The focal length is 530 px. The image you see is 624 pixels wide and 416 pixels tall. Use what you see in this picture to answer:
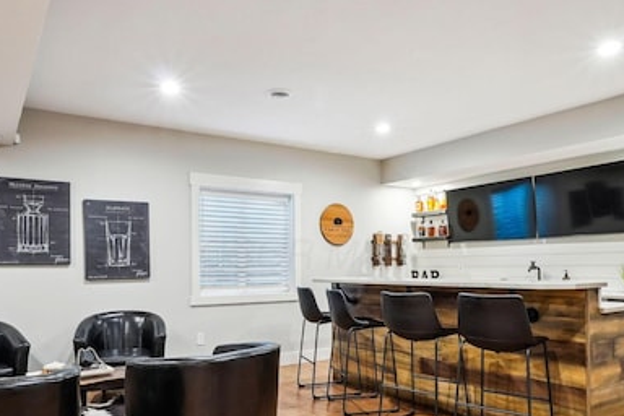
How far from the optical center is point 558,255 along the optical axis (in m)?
5.65

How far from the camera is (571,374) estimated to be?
3192 mm

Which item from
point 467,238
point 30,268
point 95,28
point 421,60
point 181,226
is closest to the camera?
point 95,28

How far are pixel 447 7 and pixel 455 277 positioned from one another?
13.6 feet

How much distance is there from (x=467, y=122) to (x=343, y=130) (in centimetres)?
122

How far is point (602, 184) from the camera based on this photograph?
17.1 ft

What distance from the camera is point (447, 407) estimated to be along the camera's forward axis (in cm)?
394

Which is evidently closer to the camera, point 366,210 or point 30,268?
point 30,268

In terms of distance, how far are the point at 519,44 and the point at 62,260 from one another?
4018 millimetres

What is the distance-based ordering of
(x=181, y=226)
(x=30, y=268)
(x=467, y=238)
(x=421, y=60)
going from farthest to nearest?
1. (x=467, y=238)
2. (x=181, y=226)
3. (x=30, y=268)
4. (x=421, y=60)

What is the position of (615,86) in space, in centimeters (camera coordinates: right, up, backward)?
(241, 95, -439)

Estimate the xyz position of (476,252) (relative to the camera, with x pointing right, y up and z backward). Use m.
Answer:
(2.00, -0.55, -6.50)

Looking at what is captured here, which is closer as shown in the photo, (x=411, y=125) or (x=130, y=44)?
(x=130, y=44)

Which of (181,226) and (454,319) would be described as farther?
(181,226)

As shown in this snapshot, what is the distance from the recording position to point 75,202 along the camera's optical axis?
4.83 meters

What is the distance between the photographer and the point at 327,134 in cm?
571

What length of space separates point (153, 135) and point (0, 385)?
3.57 meters

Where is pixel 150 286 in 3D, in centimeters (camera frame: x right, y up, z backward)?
(-158, -77, -513)

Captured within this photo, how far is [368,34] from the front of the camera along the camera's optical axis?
3.36 metres

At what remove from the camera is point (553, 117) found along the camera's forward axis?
5112 millimetres

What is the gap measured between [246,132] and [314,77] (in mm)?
1714

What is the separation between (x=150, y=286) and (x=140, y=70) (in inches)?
86.0

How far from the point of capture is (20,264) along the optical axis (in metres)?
4.50
